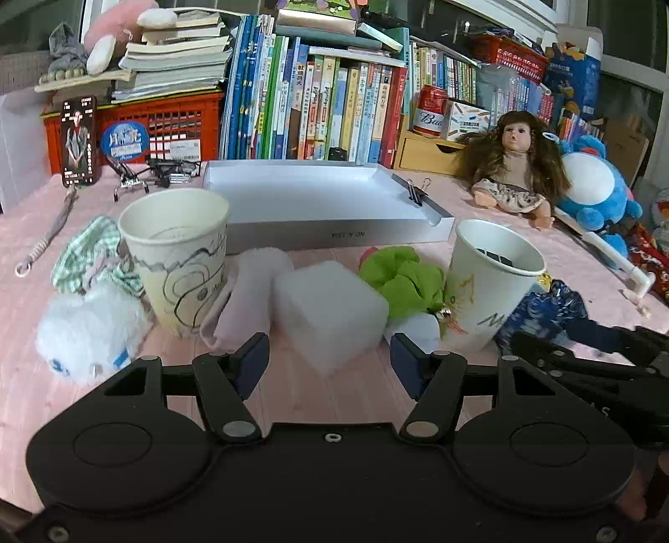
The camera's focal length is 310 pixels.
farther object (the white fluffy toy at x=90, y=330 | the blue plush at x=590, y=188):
blue plush
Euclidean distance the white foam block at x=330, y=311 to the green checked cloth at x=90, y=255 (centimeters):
20
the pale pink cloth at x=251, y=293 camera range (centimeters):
20
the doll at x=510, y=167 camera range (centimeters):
54
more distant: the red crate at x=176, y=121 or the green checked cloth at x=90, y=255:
red crate
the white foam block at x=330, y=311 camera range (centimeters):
19
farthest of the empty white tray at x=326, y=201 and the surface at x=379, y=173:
surface at x=379, y=173
